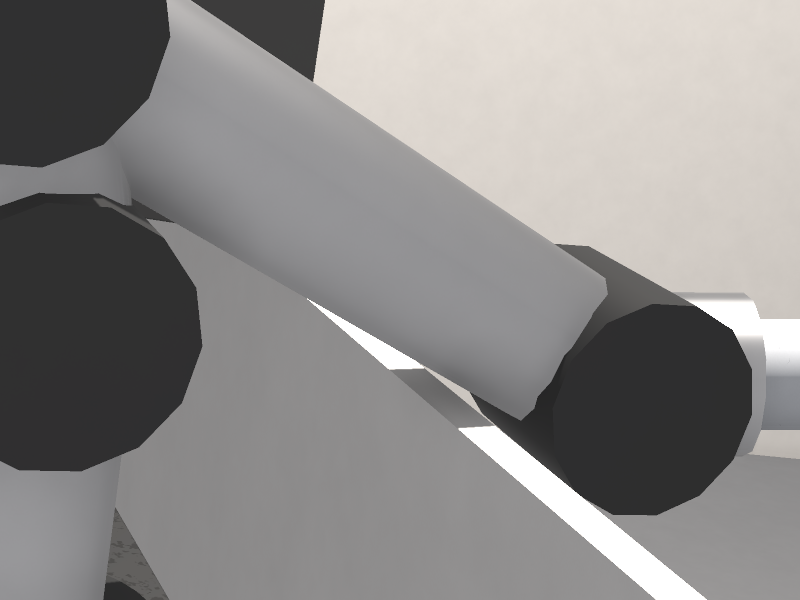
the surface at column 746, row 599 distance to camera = 3.53 metres
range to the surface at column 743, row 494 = 4.18 metres
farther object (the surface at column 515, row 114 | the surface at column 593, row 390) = the surface at column 515, row 114
